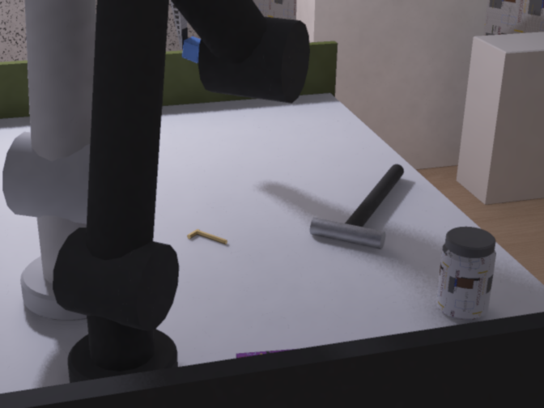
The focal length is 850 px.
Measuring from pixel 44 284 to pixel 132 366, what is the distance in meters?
0.224

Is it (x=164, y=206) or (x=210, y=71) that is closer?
(x=210, y=71)

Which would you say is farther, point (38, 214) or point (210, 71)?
point (38, 214)

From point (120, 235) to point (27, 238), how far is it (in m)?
0.459

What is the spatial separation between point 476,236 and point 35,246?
0.630 metres

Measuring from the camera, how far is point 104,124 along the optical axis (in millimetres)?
844

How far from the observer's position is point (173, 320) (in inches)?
42.45

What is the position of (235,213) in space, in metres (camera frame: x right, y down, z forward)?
(-0.058, 0.015, 1.362)

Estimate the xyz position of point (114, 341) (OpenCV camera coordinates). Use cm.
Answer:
(-16.8, 14.7, 90.7)

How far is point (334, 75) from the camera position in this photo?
1.913 metres

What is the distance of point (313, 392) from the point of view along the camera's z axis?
0.637 meters

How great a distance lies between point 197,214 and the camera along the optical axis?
135.7 cm

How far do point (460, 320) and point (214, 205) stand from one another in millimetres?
470

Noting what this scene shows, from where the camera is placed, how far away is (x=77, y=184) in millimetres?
1002

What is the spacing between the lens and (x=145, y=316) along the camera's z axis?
88.0 cm

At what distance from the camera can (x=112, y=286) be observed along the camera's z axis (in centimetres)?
86.4

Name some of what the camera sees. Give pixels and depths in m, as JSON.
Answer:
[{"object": "block", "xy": [191, 48], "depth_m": 1.487}, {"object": "hex key", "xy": [207, 236], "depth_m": 1.279}, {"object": "hammer", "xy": [360, 216], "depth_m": 1.305}, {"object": "jar", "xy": [466, 273], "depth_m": 1.058}]

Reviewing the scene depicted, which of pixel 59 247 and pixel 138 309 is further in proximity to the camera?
pixel 59 247
